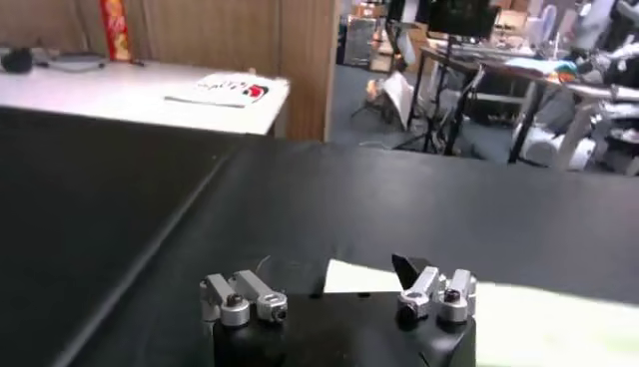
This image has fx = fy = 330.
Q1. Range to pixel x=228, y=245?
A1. 0.34 metres

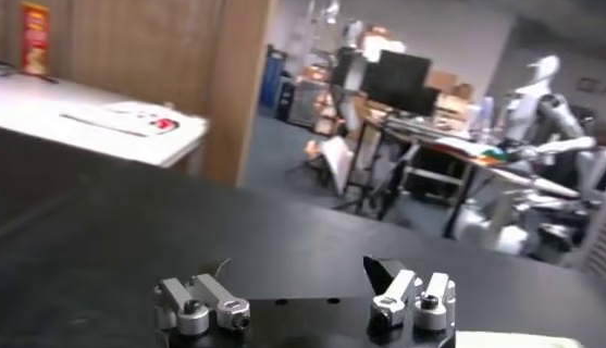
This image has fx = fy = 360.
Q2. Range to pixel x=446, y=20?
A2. 6.78 metres

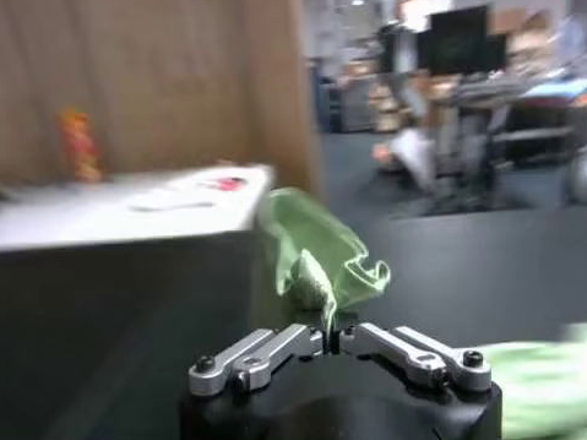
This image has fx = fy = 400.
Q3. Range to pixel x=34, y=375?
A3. 0.39 metres

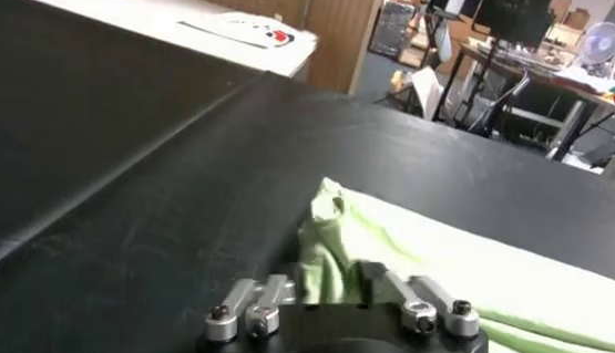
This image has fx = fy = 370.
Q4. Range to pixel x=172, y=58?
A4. 0.54 metres

